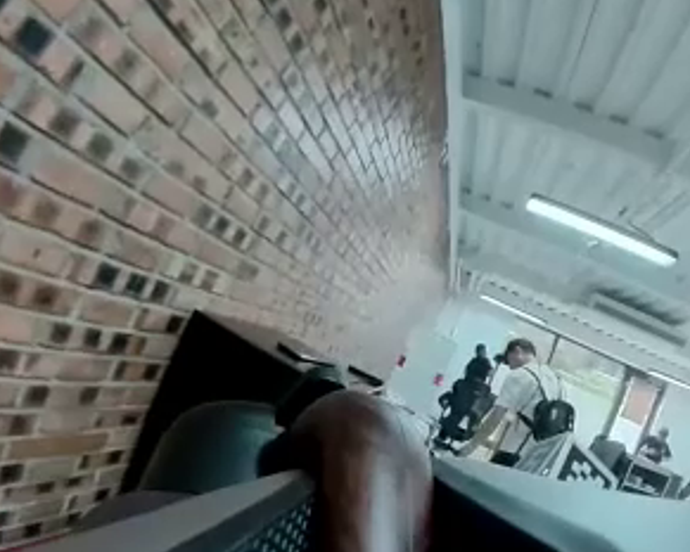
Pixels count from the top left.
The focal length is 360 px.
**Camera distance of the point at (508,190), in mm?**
3270

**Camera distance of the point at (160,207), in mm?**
616

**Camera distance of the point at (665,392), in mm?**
4476

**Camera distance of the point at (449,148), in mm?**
2270

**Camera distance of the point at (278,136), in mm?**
814

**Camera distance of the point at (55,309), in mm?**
498

